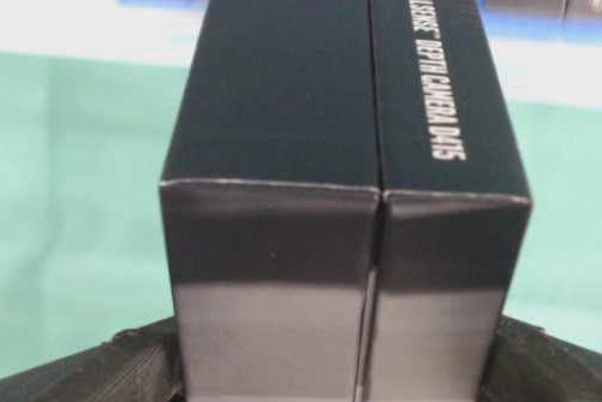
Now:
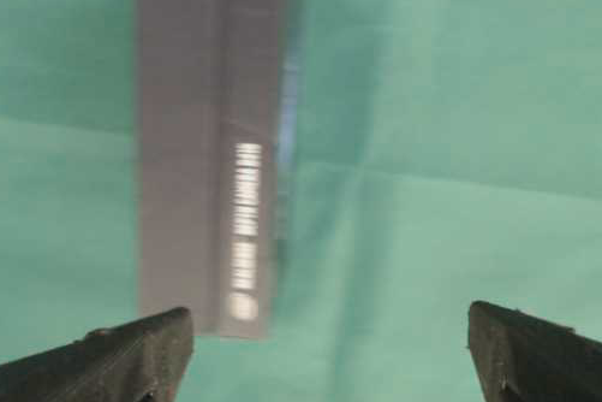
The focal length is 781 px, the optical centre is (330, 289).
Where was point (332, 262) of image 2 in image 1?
hidden
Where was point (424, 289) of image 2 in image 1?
hidden
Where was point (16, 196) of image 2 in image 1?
hidden
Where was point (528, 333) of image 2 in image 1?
on the gripper
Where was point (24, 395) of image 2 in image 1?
on the gripper
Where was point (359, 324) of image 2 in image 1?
out of view
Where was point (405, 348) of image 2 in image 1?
out of view
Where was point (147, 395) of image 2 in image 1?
on the gripper
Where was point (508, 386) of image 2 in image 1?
on the gripper
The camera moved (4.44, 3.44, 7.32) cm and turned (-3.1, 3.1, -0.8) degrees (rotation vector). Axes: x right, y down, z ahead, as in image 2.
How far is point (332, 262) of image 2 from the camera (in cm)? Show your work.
Match in image 1: hidden, so can't triangulate
Depth ≈ 40.6 cm
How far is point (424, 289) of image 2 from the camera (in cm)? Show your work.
Match in image 1: hidden, so can't triangulate
Depth ≈ 40.8 cm
